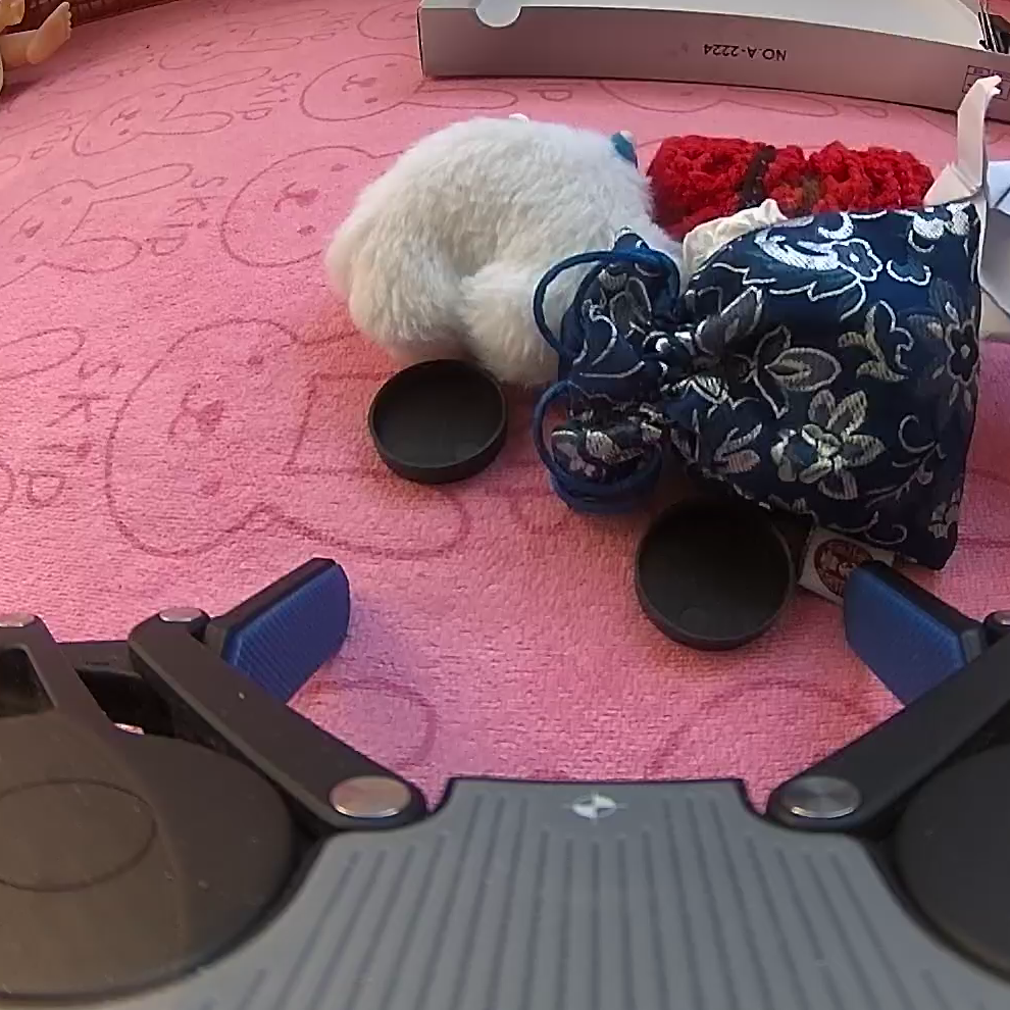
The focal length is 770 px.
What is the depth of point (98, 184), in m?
0.281
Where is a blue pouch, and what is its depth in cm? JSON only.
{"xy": [814, 373], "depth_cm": 14.4}
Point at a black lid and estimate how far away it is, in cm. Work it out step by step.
Pixel: (714, 572)
Edge pixels: (638, 548), (791, 599)
Size in pixels = √((791 - 638)² + (599 - 548)²) = 161 px
True size ≈ 3.4 cm
Distance = focal length · true size / size in pixels = 770 · 3.4 / 161 = 16.3 cm
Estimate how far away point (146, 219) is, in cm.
25.7
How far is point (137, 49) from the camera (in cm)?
41.9
